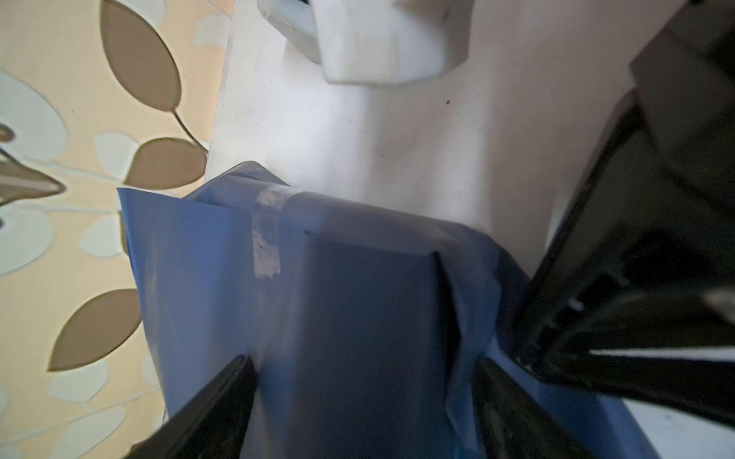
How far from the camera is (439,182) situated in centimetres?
13.3

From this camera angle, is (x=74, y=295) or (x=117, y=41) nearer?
(x=117, y=41)

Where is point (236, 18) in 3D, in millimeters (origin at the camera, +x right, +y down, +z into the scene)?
(-173, -261, 340)

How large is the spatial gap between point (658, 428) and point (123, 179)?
0.50 metres

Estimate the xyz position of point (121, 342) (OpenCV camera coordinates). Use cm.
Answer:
(-38.1, 16.6, 39.8)

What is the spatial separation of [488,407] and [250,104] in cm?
31.9

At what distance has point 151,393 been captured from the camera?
0.45 metres

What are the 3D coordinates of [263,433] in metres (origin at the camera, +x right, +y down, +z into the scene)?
(-0.034, 0.064, 0.085)

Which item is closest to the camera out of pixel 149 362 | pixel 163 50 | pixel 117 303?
pixel 163 50

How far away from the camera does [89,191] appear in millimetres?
322

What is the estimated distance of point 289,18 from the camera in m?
0.17

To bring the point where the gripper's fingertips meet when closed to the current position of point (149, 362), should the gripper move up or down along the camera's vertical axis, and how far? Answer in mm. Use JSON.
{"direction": "down", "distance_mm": 163}

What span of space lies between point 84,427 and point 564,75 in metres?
0.69

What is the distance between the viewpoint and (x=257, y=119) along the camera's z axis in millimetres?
270

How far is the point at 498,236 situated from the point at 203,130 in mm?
428

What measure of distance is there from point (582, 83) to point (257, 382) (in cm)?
16.2

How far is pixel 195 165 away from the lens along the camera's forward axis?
1.276 feet

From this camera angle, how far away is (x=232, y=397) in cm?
8.1

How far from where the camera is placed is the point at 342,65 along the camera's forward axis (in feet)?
0.23

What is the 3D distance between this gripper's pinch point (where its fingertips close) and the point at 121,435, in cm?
61.2

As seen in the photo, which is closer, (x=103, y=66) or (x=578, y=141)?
(x=578, y=141)

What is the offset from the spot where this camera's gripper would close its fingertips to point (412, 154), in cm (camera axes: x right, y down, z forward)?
(2.6, -9.0, 5.0)

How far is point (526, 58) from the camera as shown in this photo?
11.2cm

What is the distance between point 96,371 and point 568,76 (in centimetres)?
62.5

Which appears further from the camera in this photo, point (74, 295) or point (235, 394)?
point (74, 295)

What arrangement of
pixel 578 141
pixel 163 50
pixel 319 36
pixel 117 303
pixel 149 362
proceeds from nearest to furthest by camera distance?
pixel 319 36
pixel 578 141
pixel 163 50
pixel 117 303
pixel 149 362

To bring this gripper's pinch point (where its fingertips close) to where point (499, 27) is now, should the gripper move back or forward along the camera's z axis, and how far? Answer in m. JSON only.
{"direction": "forward", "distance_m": 0.026}
